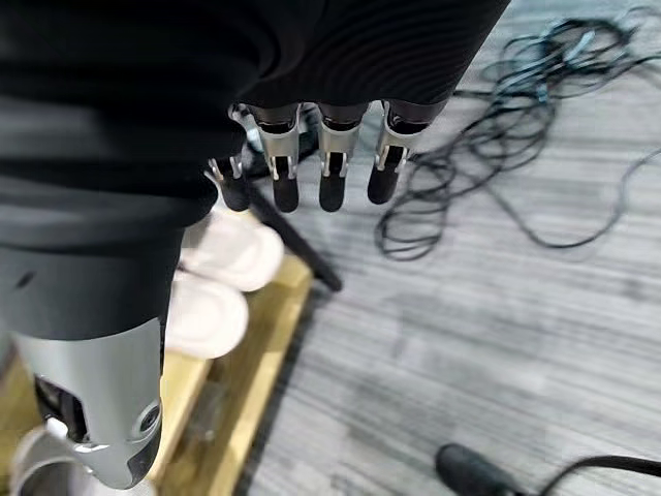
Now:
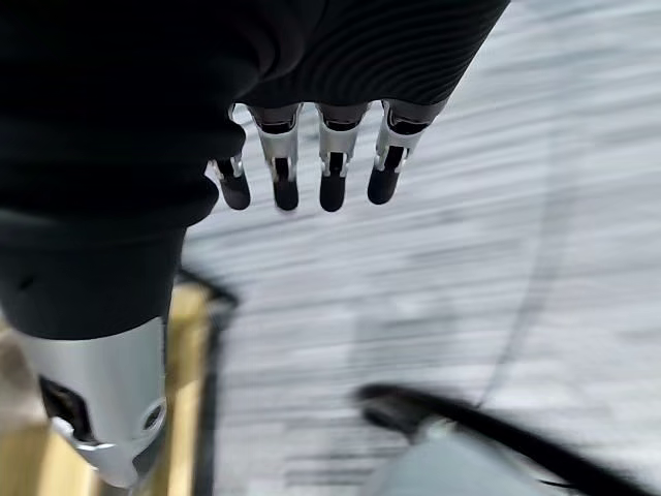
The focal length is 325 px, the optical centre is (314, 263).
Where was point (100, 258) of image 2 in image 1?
on the gripper
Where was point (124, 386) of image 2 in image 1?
on the gripper
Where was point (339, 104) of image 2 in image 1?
on the gripper
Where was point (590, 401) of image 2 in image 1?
out of view
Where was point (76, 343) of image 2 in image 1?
on the gripper
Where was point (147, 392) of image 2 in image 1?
on the gripper
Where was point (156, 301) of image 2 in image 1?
on the gripper
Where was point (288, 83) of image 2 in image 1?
on the gripper
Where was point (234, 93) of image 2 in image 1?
on the gripper
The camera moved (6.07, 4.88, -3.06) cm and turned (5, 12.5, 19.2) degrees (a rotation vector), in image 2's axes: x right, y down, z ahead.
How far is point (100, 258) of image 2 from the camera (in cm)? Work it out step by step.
Match in image 1: it moves with the camera, so can't triangulate
Depth by eye: about 5.6 cm
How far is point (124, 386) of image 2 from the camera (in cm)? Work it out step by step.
Match in image 1: it moves with the camera, so can't triangulate
Depth by eye: about 7.3 cm
